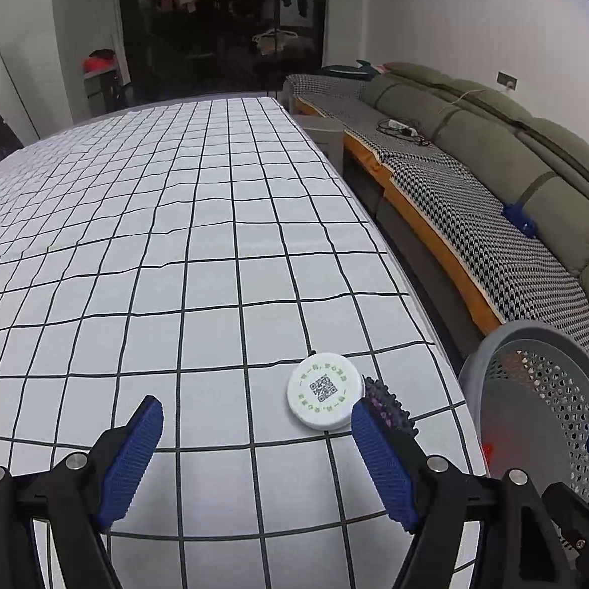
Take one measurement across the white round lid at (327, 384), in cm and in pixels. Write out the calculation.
True span ≈ 3.8 cm
Edges: (305, 424), (343, 356)
Apparent span = √((343 − 305)² + (424 − 356)²) = 78 px
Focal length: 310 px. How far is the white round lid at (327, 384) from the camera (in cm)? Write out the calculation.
Distance from the camera = focal length × true span / apparent span = 310 × 3.8 / 78 = 15.1 cm
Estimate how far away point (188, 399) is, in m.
0.164
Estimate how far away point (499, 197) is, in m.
0.967
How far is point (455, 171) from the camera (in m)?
1.095
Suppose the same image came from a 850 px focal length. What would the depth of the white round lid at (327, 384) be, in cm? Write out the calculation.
Distance from the camera = focal length × true span / apparent span = 850 × 3.8 / 78 = 41.4 cm
